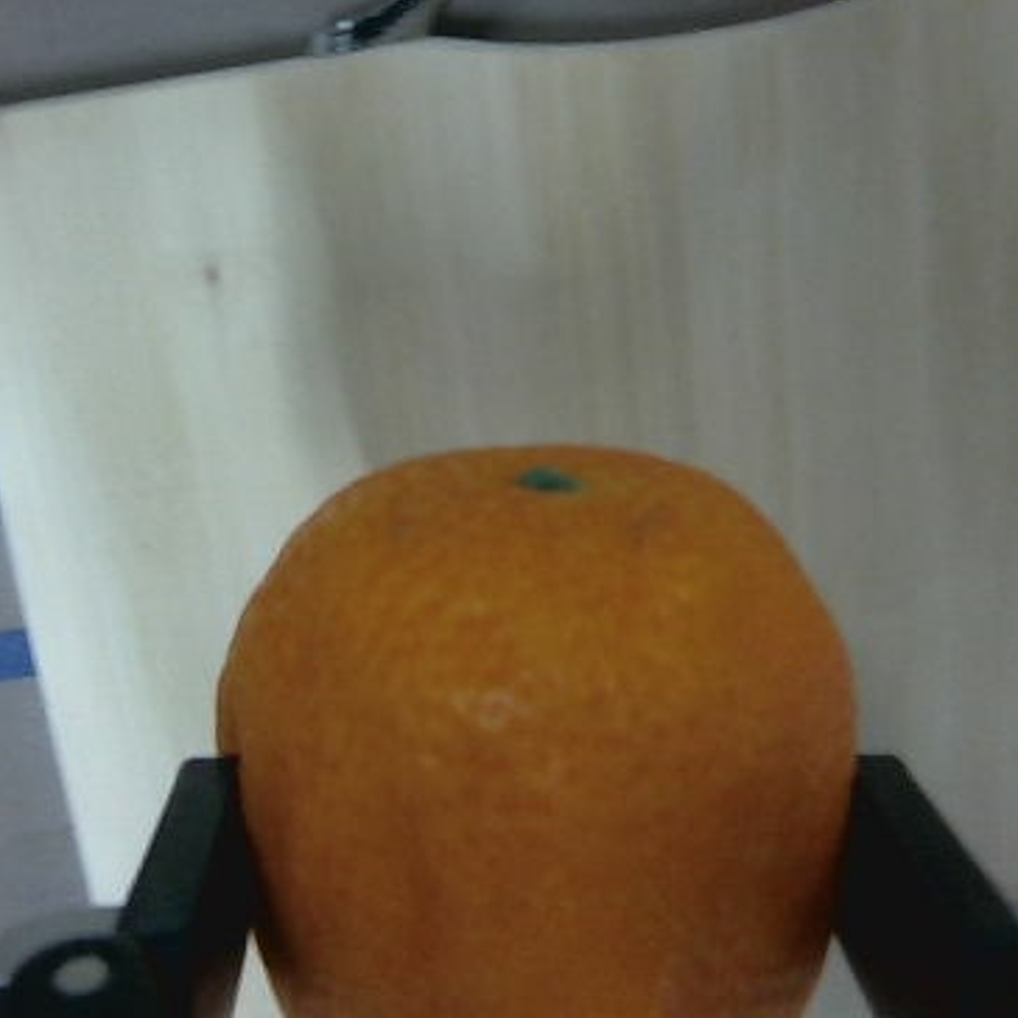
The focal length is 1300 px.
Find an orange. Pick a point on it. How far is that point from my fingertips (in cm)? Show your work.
Where the fingertips would meet: pixel (533, 817), depth: about 16.0 cm
Orange: pixel (538, 739), depth: about 12.1 cm
Forward = object depth - fingertip depth = 12.1 - 16.0 = -3.9 cm
Right of the fingertips: about -0.3 cm
Down from the fingertips: about -2.1 cm
Straight-line distance = sqrt(forward^2 + right^2 + down^2) = sqrt((-3.9)^2 + (-0.3)^2 + (-2.1)^2) = 4.4 cm
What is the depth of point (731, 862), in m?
0.125
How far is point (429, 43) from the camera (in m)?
0.195
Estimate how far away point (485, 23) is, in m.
0.199
